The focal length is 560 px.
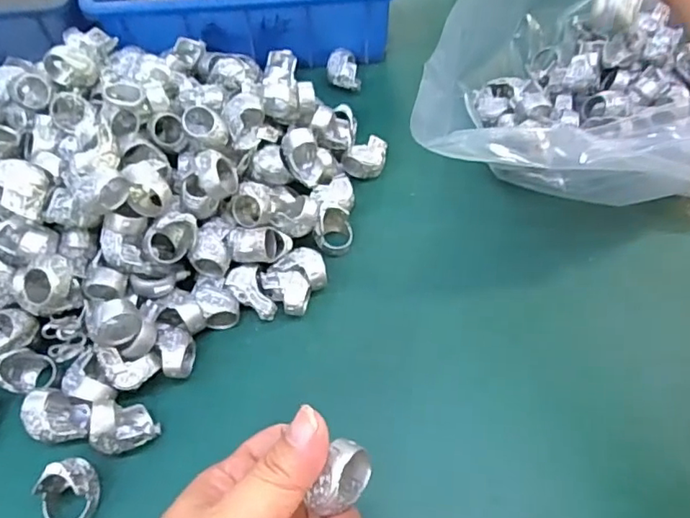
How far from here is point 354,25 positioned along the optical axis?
0.45 meters

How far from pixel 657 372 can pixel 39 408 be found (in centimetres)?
35.3

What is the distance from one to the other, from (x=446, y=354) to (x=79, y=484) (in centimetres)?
21.0

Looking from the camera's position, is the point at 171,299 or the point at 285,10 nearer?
the point at 171,299

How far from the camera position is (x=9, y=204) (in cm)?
30.6

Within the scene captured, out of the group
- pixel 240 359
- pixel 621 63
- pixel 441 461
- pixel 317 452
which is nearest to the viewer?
pixel 317 452

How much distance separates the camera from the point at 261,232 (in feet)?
1.14

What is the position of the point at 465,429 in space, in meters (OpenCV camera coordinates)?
(0.069, 0.097, 0.318)

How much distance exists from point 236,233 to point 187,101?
104mm

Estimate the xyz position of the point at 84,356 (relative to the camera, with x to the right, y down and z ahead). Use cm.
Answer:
(-14.8, 5.6, 32.2)

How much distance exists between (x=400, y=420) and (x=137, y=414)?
0.15m

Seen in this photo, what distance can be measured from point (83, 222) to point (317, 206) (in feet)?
0.46

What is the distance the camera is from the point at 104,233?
0.33m

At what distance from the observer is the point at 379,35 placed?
47.2cm

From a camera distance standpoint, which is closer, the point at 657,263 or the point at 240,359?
the point at 240,359

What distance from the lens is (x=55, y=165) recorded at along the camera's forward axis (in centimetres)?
32.6

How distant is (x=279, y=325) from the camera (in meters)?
0.35

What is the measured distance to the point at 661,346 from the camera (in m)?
0.34

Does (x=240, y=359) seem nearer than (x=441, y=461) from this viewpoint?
No

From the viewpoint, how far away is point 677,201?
0.40 meters

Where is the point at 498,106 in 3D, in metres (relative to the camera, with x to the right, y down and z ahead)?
(0.116, -0.116, 0.429)

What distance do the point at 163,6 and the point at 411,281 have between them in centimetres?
28.0

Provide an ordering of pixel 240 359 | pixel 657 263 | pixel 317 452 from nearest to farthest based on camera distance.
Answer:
pixel 317 452 → pixel 240 359 → pixel 657 263
